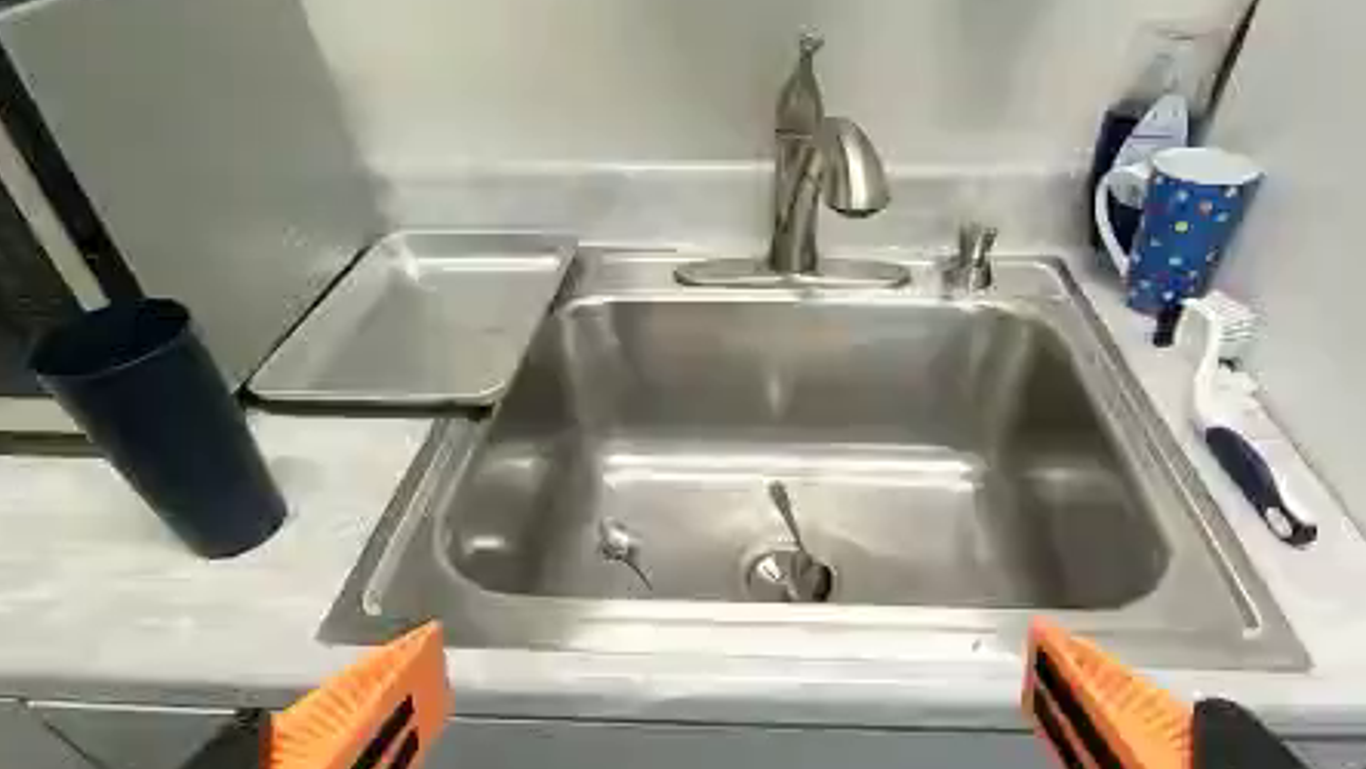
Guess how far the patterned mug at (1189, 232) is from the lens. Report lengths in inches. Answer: Approx. 26.0 inches
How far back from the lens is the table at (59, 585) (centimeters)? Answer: Approx. 51.1 centimeters
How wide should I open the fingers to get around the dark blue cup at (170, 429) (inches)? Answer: Approx. 3.3 inches
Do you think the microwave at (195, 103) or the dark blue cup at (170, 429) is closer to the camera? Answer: The dark blue cup
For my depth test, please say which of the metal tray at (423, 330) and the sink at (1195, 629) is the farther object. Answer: The metal tray
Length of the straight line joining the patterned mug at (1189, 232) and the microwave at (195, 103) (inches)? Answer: Approx. 32.7 inches
